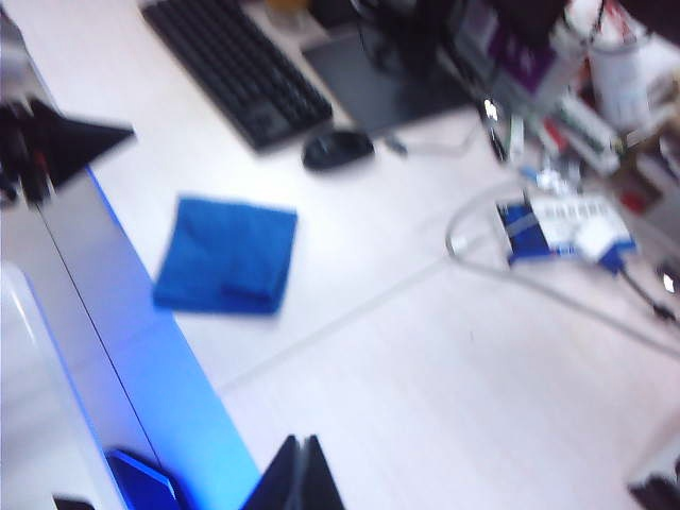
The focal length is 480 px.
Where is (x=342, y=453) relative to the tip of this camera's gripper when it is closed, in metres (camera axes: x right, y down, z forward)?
(0.005, 0.173, 0.413)

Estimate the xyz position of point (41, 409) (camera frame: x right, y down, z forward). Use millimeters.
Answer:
(-263, 135, 418)

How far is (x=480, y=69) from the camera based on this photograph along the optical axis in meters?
0.78

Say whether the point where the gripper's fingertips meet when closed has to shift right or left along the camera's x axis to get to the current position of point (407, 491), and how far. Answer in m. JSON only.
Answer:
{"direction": "right", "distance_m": 0.072}

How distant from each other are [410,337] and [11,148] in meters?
0.44

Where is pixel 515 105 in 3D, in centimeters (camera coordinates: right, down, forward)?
(26.9, -23.4, 76.8)

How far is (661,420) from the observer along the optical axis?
57.7cm

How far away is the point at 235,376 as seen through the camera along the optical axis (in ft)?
1.75

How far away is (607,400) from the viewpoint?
581 millimetres

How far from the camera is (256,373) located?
1.766 ft

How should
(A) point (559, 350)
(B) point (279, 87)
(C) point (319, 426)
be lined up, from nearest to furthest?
(C) point (319, 426), (A) point (559, 350), (B) point (279, 87)

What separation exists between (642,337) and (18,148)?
0.71 metres

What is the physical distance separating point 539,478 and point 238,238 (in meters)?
0.43

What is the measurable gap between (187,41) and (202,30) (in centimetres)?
3.5

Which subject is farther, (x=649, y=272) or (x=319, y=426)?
(x=649, y=272)

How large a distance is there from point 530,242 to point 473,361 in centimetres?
19.1

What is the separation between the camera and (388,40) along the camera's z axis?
85.8 cm

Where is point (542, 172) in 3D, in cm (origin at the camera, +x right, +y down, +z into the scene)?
(30.2, -12.4, 74.6)

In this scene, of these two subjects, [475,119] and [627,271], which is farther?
[475,119]

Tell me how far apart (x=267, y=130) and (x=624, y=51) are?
0.53 m

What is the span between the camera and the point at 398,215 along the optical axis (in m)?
0.68

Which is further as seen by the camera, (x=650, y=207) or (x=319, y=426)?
(x=650, y=207)

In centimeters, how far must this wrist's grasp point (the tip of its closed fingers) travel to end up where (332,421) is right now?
45.2

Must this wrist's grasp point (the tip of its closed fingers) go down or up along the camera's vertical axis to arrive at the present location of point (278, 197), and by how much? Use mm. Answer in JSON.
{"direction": "up", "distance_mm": 115}

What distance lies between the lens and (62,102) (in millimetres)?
699

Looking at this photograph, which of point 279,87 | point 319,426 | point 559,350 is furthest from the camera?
point 279,87

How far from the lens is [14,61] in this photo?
0.34 meters
